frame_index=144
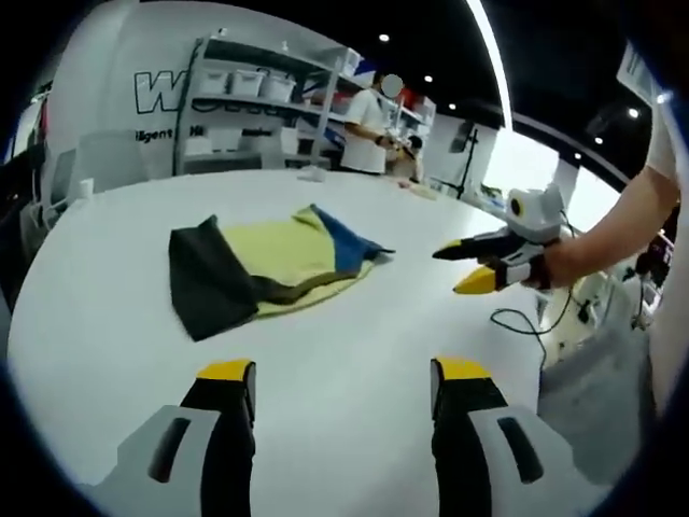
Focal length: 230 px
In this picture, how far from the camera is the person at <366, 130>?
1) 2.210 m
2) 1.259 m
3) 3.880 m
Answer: 2) 1.259 m
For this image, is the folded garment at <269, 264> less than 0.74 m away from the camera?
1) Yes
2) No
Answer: 1) Yes
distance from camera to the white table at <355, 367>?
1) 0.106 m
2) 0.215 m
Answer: 2) 0.215 m
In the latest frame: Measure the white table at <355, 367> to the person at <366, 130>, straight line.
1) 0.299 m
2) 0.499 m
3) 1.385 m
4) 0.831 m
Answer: 3) 1.385 m
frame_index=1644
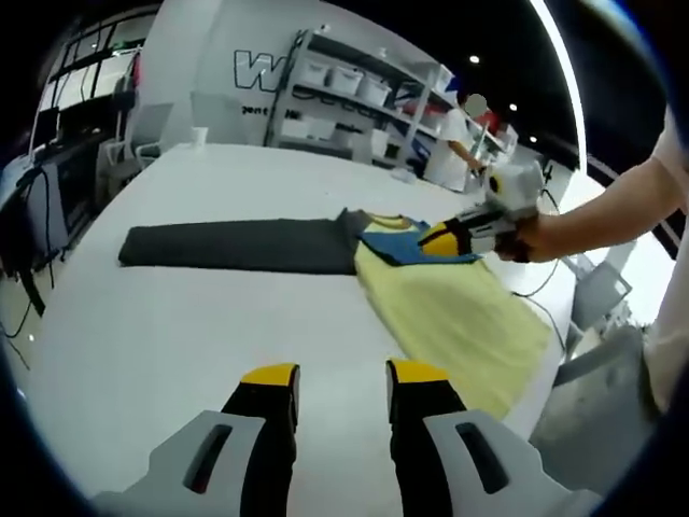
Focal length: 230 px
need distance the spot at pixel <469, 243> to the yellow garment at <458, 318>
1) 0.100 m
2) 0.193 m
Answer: 1) 0.100 m
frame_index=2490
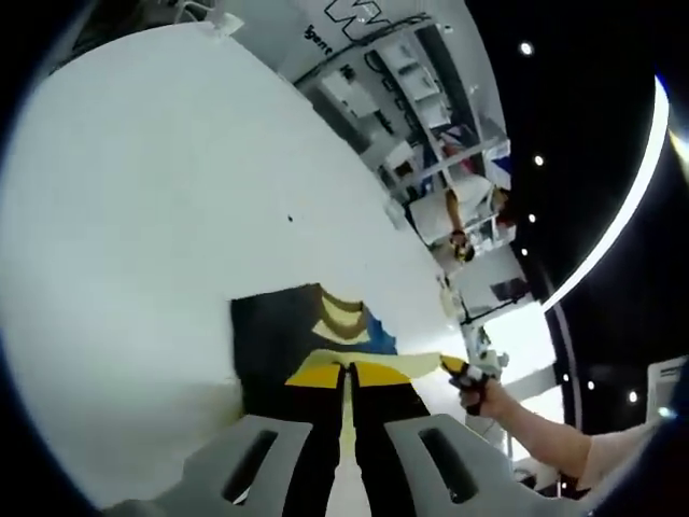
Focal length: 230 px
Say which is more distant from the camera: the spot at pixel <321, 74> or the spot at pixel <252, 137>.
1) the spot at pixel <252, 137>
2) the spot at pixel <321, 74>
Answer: 2) the spot at pixel <321, 74>
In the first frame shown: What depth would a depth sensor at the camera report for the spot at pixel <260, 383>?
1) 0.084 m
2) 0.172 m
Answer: 2) 0.172 m
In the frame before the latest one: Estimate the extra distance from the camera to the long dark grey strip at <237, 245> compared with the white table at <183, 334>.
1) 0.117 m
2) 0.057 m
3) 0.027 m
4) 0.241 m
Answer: 1) 0.117 m
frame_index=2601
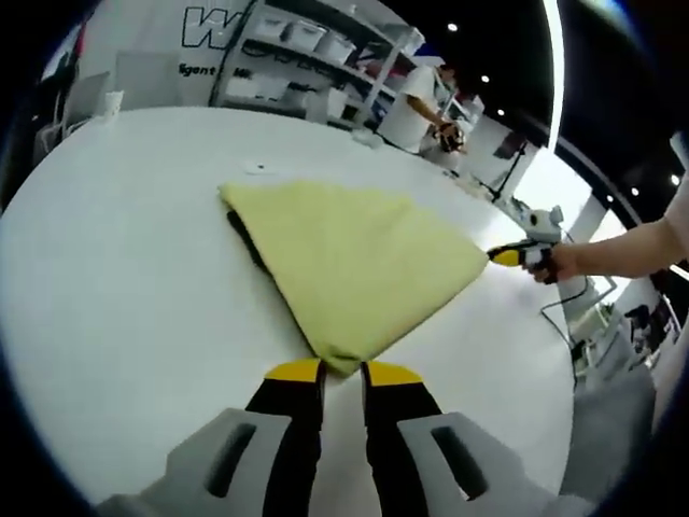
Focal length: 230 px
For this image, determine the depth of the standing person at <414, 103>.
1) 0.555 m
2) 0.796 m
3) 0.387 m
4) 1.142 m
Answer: 4) 1.142 m
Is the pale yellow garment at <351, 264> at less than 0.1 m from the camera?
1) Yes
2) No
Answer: 2) No
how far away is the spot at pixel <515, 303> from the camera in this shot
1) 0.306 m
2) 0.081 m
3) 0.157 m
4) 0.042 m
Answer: 1) 0.306 m
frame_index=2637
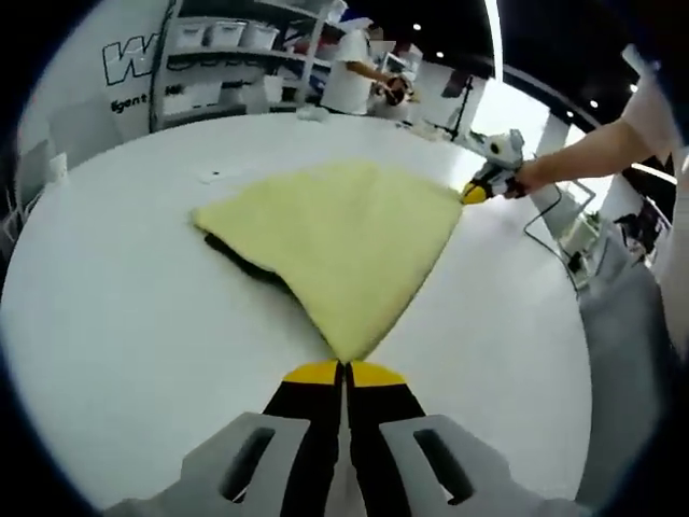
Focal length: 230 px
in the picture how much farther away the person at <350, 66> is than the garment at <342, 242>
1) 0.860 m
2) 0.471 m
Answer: 1) 0.860 m
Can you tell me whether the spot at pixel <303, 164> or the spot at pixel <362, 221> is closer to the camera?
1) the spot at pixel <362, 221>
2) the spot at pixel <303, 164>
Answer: 1) the spot at pixel <362, 221>
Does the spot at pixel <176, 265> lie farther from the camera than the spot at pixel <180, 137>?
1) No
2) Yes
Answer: 1) No
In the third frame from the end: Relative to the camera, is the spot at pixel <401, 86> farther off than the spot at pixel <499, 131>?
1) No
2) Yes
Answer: 1) No
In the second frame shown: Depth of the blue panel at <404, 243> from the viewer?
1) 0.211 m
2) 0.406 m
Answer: 2) 0.406 m
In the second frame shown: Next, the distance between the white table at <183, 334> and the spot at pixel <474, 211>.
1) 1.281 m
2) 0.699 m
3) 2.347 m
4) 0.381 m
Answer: 4) 0.381 m
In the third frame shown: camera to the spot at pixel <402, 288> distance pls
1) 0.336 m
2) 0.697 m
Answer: 2) 0.697 m
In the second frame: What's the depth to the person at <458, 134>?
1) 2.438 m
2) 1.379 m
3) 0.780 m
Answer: 2) 1.379 m
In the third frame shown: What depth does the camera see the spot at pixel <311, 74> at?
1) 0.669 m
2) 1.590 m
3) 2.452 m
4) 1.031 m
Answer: 2) 1.590 m
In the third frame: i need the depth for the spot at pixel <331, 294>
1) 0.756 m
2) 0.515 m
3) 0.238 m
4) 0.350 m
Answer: 4) 0.350 m
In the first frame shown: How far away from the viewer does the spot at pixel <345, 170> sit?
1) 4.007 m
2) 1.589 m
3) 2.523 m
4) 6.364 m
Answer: 2) 1.589 m
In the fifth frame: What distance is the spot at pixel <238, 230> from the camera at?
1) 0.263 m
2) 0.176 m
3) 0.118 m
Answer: 2) 0.176 m
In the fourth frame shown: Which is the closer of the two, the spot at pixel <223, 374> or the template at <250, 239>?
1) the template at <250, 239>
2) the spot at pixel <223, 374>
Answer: 2) the spot at pixel <223, 374>
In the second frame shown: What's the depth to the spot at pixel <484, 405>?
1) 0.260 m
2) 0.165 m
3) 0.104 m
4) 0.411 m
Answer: 2) 0.165 m
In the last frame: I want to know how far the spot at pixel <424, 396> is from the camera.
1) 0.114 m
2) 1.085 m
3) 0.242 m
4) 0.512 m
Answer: 1) 0.114 m
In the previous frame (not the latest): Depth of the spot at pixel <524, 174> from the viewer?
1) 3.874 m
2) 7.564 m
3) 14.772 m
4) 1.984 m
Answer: 1) 3.874 m
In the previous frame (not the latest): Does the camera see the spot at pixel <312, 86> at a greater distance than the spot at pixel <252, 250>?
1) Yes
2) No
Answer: 1) Yes
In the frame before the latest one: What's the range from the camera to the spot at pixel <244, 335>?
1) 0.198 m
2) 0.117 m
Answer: 2) 0.117 m
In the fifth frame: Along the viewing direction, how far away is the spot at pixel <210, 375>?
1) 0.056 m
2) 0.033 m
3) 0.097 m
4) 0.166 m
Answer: 3) 0.097 m
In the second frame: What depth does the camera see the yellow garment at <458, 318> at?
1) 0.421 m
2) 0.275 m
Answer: 2) 0.275 m
